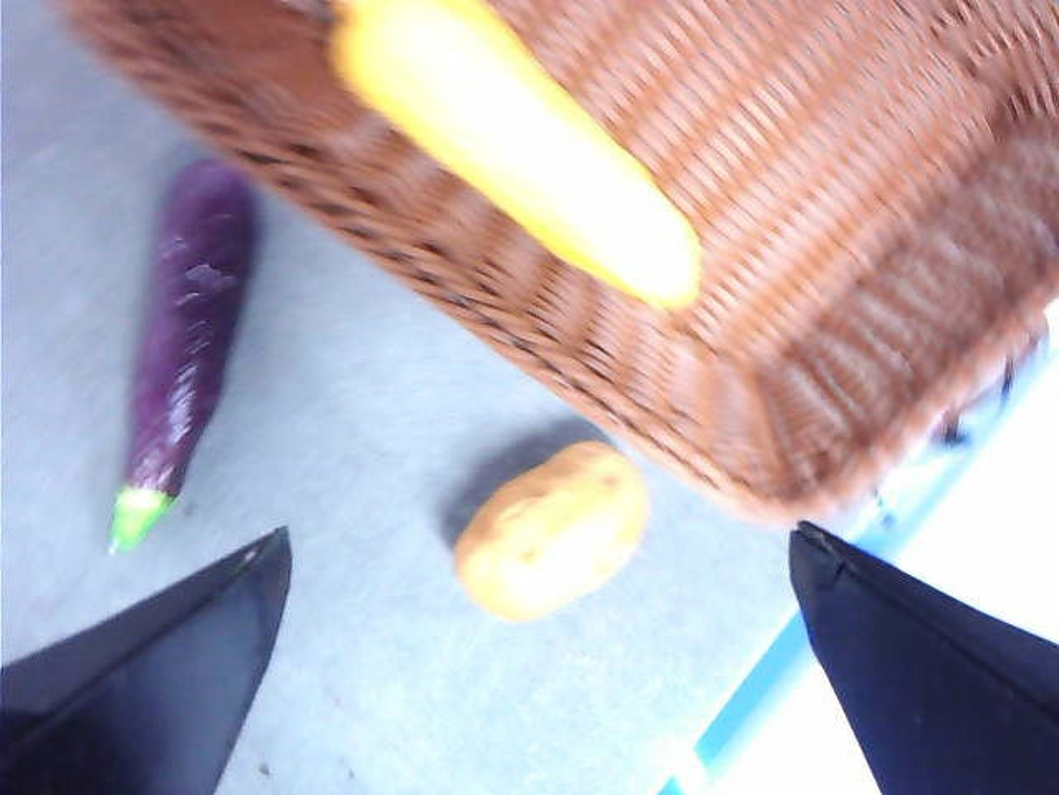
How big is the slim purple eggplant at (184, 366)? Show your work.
True size ≈ 15.9 cm
Endpoints: (160, 513), (219, 162)
Apparent size = √((219 - 160)² + (513 - 162)²) = 356 px
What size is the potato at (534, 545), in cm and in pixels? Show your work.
True size ≈ 9.6 cm
Endpoints: (466, 586), (643, 482)
Apparent size = √((643 - 466)² + (586 - 482)²) = 205 px
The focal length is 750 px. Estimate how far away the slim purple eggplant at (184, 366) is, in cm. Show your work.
Depth = focal length × true size / apparent size = 750 × 15.9 / 356 = 33.5 cm
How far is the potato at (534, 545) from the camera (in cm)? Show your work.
Depth = focal length × true size / apparent size = 750 × 9.6 / 205 = 35.1 cm
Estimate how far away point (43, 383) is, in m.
0.352
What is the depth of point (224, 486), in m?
0.357
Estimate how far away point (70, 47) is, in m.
0.362
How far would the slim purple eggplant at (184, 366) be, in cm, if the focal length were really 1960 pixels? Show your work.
Depth = focal length × true size / apparent size = 1960 × 15.9 / 356 = 87.5 cm
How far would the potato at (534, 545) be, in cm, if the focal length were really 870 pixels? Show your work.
Depth = focal length × true size / apparent size = 870 × 9.6 / 205 = 40.7 cm
